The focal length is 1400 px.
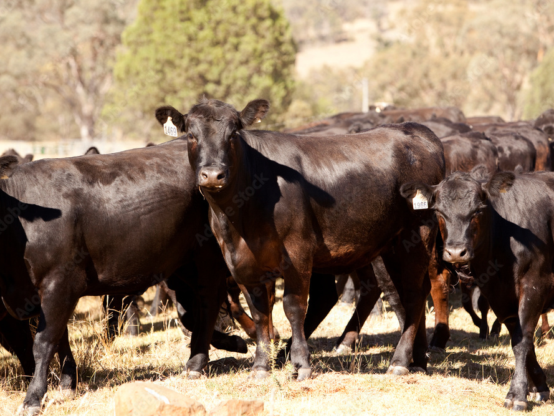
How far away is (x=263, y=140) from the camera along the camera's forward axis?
12.8 metres

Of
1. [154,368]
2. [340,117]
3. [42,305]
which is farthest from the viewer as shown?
[340,117]

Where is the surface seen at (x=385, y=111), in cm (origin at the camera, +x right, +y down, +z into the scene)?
(324, -287, 4191)

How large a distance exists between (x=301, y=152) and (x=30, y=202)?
257 centimetres

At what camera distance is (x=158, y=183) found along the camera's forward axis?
42.4 ft

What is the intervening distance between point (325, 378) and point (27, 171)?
10.3 ft

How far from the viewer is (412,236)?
13887 millimetres

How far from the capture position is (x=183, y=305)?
14.8 m

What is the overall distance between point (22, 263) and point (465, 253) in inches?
144

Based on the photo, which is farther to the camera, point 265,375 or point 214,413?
point 265,375

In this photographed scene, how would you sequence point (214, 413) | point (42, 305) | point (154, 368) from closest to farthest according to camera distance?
point (214, 413), point (42, 305), point (154, 368)

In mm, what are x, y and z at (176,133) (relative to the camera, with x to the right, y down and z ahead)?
(-898, -659, 12469)

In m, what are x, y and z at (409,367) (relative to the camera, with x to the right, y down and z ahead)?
(1.31, 1.56, 13.77)

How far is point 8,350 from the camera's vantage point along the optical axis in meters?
14.3

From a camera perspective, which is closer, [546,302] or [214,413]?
[214,413]

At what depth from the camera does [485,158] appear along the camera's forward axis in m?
21.0

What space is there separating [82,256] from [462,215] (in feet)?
10.7

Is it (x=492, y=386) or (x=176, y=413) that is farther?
(x=492, y=386)

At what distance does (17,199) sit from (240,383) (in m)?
2.50

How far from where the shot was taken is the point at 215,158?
1115 cm

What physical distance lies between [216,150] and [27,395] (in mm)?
2493

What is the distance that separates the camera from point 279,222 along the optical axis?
471 inches

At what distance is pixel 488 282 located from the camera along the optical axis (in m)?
12.4
